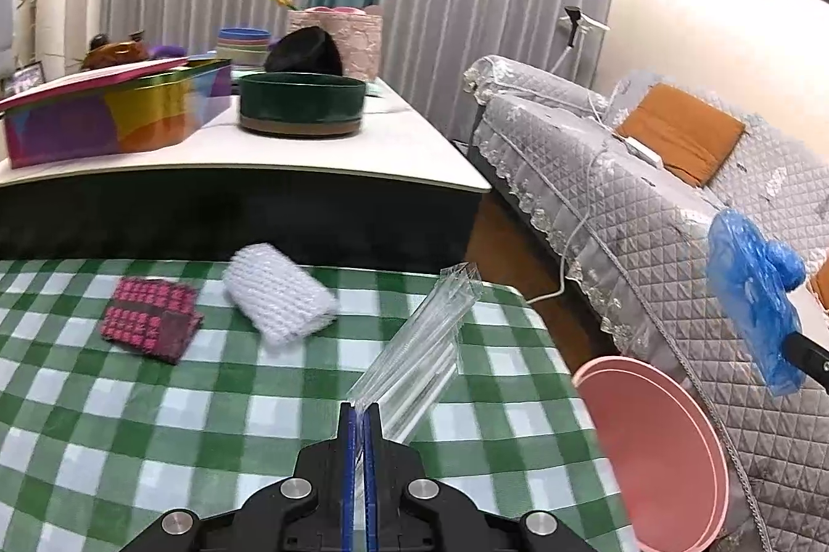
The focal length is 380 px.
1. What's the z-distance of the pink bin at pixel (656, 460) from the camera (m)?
0.356 meters.
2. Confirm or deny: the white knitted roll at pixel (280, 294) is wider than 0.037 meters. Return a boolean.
True
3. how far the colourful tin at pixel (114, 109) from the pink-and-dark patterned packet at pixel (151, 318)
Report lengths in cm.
21.0 centimeters.
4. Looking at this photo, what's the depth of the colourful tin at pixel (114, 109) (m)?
0.257 meters.
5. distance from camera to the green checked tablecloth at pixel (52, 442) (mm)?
178 millimeters.
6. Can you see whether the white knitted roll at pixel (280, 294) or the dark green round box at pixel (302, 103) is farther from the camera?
The dark green round box.
